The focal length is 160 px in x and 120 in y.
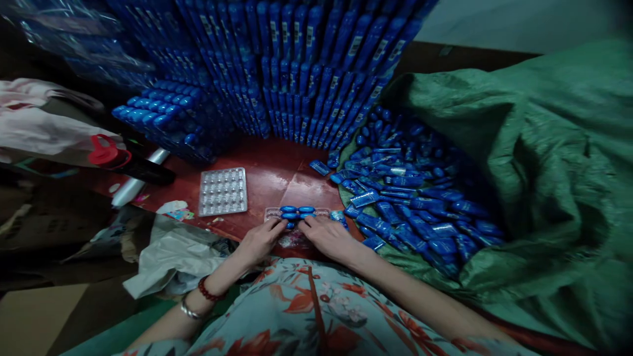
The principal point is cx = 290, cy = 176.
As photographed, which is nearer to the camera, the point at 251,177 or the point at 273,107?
the point at 273,107

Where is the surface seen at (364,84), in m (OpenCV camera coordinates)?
(0.130, -0.213, 0.272)

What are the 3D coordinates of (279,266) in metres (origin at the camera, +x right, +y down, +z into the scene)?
(-0.021, 0.248, 0.323)

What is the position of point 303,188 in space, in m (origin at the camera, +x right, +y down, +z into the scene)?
(0.038, 0.046, 0.446)

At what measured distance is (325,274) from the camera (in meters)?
0.266

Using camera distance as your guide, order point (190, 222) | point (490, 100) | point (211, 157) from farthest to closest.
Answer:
1. point (211, 157)
2. point (190, 222)
3. point (490, 100)

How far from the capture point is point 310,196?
17.11 inches

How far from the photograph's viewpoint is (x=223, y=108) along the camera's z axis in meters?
0.435

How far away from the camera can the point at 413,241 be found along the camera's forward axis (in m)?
0.344

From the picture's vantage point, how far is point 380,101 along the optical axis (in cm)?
43.7

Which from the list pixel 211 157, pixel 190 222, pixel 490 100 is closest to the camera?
pixel 490 100

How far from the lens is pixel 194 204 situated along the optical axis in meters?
0.432

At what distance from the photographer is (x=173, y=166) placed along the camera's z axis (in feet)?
1.605

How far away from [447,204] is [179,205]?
2.231 ft

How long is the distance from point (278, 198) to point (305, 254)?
0.621 feet

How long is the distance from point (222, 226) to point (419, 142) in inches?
24.62

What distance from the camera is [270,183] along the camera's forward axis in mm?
458

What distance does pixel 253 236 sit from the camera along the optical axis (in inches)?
11.02

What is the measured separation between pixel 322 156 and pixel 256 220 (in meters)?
0.318

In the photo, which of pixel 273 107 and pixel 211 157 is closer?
pixel 273 107

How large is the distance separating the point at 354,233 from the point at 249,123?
0.497 meters

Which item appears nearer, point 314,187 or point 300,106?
point 300,106

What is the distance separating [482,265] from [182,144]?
68.3 centimetres
